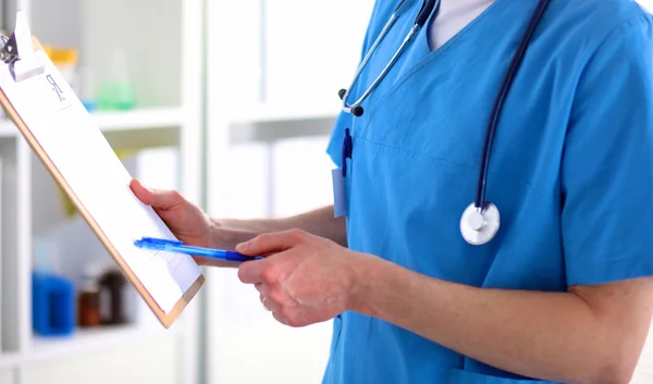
What's the straight distance from the blue pen near (192, 249) over to the stethoscope chest piece near (479, 223)? Report lengths in m. Format: JSON
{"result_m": 0.29}
Does the stethoscope chest piece near (479, 223) have a width larger than 0.03 m? Format: JSON
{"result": true}
Range to the stethoscope chest piece near (479, 223)? Report lengths in m. Format: JSON
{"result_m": 1.42}
